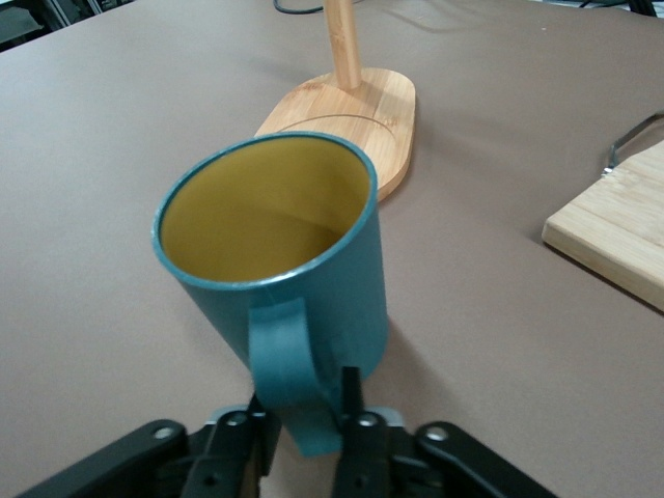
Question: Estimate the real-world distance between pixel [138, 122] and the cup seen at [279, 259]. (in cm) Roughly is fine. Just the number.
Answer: 34

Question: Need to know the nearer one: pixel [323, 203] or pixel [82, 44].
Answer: pixel [323, 203]

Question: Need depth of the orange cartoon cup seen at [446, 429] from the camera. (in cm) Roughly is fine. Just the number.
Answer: Not in frame.

